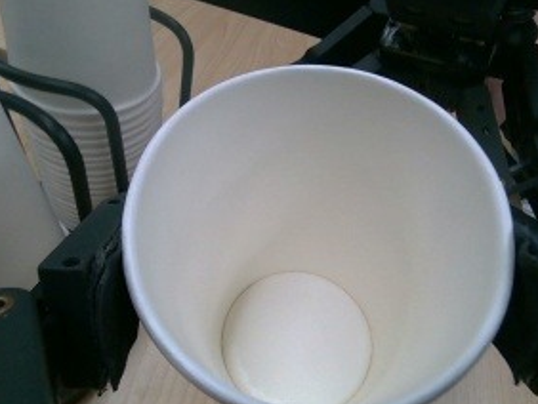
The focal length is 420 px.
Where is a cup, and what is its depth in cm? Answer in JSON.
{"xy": [302, 258], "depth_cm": 15.0}
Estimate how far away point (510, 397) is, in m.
0.253
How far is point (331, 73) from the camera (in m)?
0.092
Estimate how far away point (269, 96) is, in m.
0.095
